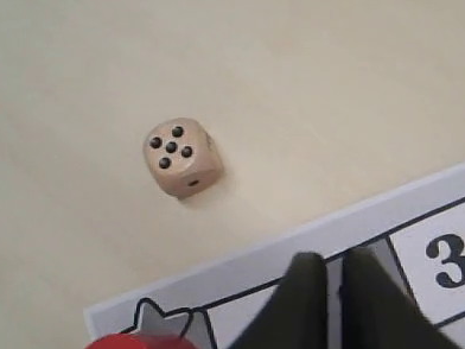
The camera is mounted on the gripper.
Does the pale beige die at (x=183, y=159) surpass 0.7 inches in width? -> yep
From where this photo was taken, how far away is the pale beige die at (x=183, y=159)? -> 270 millimetres
